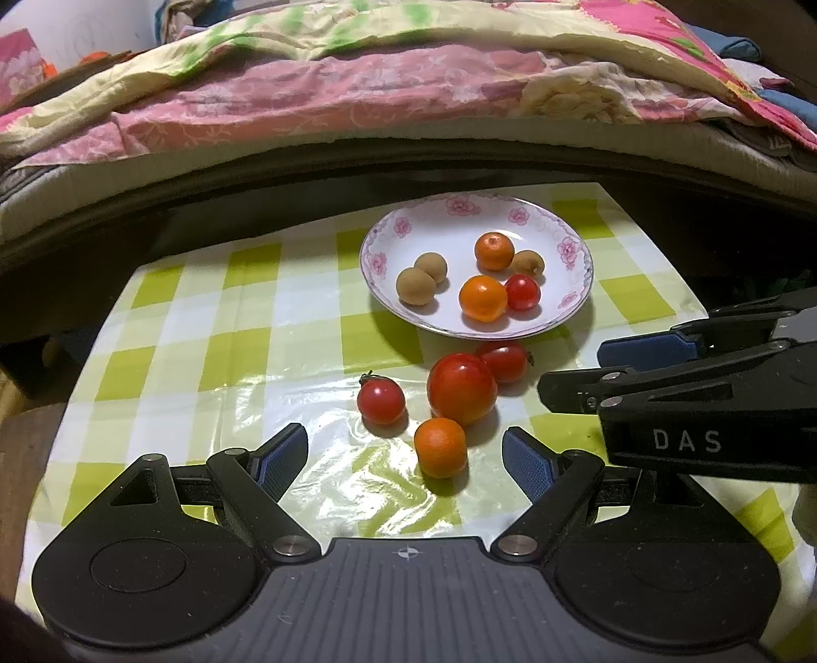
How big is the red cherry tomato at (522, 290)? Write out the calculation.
True size ~ 2.6 cm
Edge pixels: (520, 274), (525, 310)
Size in the image = sqrt((525 - 520)**2 + (310 - 274)**2) = 36 px
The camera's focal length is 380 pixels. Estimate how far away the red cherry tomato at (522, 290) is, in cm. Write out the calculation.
Depth = focal length * true size / size in the image = 380 * 2.6 / 36 = 27.4 cm
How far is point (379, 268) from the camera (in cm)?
29.0
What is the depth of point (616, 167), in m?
0.346
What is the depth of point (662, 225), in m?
0.390
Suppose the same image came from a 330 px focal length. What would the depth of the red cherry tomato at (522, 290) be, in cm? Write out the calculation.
Depth = focal length * true size / size in the image = 330 * 2.6 / 36 = 23.8 cm
